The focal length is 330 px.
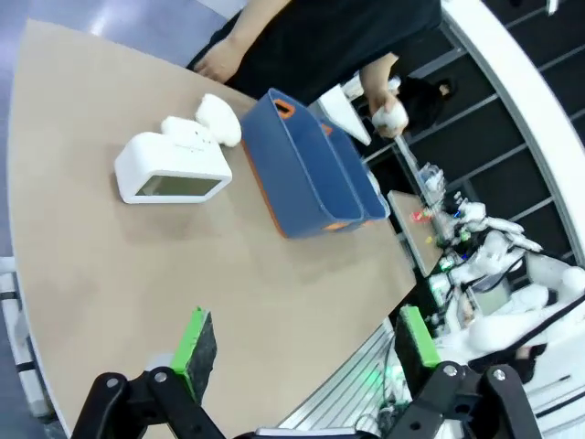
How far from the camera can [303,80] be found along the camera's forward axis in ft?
2.802

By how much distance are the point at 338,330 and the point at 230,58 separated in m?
0.623

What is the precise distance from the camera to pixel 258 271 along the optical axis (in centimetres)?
47.7

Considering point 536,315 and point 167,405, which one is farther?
point 536,315

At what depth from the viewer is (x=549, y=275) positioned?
32.83 inches

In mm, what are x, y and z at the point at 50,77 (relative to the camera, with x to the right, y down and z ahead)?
(-293, -179, 298)

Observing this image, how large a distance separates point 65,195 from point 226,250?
0.224 m

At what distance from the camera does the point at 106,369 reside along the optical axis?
0.790 ft

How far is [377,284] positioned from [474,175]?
408.9 cm

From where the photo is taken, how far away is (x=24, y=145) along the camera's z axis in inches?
9.79

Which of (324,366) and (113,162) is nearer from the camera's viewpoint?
(113,162)

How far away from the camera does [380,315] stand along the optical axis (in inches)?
30.14

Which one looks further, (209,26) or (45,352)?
(209,26)

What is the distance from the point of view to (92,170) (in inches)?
12.39

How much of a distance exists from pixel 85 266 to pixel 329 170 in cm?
55.5

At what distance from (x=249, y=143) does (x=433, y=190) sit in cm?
430.9

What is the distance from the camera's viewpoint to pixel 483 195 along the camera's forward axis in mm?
4046

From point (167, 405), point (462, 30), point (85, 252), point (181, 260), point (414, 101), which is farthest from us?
point (462, 30)

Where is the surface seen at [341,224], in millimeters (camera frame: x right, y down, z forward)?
(94, 0, 631)

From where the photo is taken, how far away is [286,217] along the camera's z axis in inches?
21.80

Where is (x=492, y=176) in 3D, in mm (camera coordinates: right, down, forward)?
(2740, -662, 3944)

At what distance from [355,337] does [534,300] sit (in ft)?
12.868

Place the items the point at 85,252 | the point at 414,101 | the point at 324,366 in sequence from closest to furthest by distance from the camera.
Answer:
1. the point at 85,252
2. the point at 324,366
3. the point at 414,101
